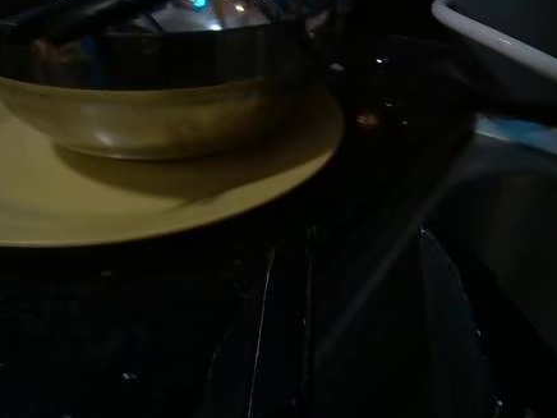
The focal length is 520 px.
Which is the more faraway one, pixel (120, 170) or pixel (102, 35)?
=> Pixel (120, 170)
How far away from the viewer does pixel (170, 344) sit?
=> About 16.4 centimetres
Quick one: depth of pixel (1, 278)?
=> About 18.6 centimetres
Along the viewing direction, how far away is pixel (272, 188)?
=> About 20.8 centimetres
